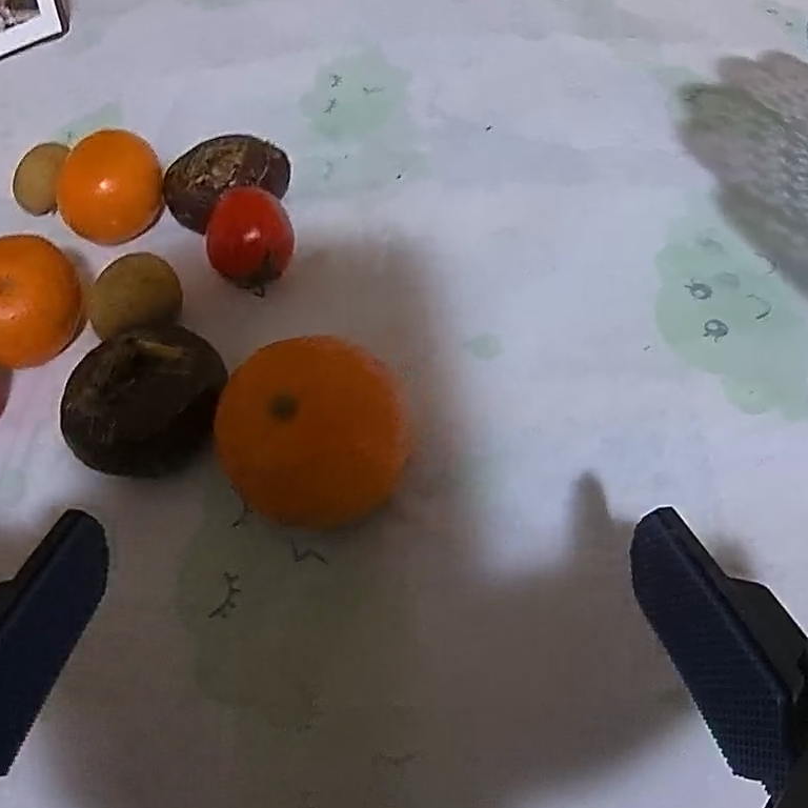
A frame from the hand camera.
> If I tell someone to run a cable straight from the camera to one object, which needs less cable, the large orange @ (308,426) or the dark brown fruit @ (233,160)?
the large orange
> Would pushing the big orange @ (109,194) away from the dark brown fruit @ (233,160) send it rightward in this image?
no
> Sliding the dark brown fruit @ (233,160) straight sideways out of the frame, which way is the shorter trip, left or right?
left
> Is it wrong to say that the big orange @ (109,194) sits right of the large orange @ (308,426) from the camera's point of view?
yes
